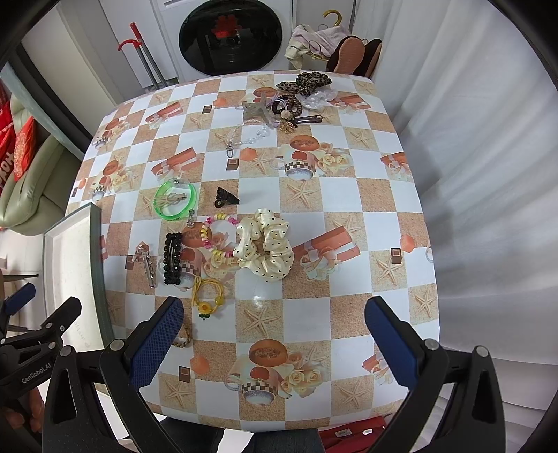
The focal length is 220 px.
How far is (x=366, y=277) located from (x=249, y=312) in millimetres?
178

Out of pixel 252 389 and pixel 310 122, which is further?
pixel 310 122

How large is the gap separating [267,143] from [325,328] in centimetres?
32.3

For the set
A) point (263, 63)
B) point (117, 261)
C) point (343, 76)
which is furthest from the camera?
point (263, 63)

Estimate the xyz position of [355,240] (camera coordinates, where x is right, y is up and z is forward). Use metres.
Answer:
(0.125, -0.003, 0.313)

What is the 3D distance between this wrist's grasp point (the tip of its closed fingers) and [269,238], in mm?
149

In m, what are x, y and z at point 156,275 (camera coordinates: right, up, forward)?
(-0.188, -0.059, 0.304)

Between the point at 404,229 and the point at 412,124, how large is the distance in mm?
382

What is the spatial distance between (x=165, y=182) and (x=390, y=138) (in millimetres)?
459

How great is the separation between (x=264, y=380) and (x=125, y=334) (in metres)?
0.244

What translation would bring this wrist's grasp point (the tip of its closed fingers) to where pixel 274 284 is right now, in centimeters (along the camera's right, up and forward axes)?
(0.1, -2.9, 16.9)

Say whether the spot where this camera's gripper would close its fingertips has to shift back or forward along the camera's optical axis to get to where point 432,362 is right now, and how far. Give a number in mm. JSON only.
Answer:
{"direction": "back", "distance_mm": 77}

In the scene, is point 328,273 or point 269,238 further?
point 328,273

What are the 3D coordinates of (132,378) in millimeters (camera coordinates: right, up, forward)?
(-53, -53, 55)

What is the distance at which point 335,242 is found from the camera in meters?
0.313

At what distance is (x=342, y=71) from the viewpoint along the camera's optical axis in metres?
0.601

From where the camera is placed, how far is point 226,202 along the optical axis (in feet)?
1.056

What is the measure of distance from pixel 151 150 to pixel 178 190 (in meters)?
0.143

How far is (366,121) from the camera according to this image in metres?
0.382

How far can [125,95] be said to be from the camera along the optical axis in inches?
27.69

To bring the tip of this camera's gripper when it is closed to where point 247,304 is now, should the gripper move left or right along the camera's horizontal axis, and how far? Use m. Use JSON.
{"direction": "left", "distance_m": 0.038}

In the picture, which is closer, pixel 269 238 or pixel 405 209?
pixel 269 238

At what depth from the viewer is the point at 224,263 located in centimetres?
30.8

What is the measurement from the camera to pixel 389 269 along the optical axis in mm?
298

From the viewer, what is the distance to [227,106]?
39.8cm

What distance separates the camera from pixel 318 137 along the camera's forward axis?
1.208 feet

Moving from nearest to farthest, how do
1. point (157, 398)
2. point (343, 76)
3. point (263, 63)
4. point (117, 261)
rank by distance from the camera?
1. point (157, 398)
2. point (117, 261)
3. point (343, 76)
4. point (263, 63)
